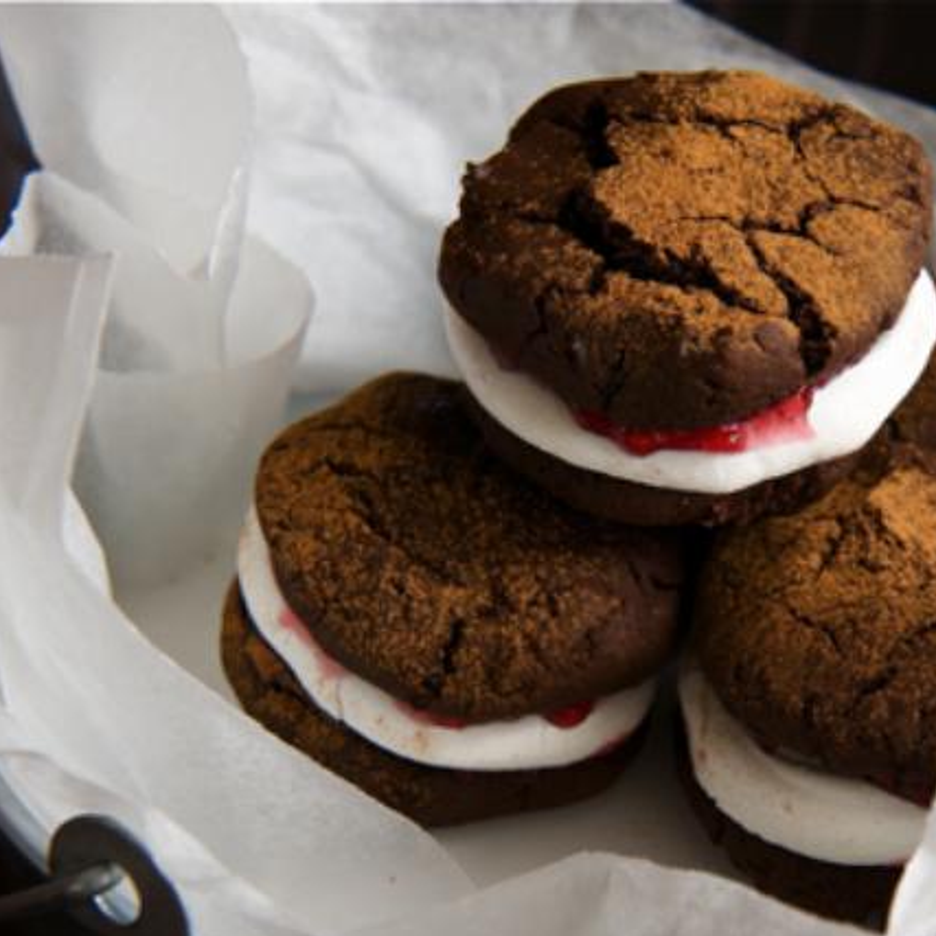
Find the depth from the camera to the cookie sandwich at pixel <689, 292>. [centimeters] About 44.9 cm from the camera.
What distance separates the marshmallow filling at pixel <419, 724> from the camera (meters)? Around 0.471 m.
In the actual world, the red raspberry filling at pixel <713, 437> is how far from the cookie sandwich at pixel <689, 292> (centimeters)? It comes to 2.0 cm.
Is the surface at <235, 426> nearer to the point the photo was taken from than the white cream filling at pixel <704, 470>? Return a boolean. False
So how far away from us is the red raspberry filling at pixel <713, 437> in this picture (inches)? About 17.8 in.
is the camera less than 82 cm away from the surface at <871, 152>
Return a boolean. True
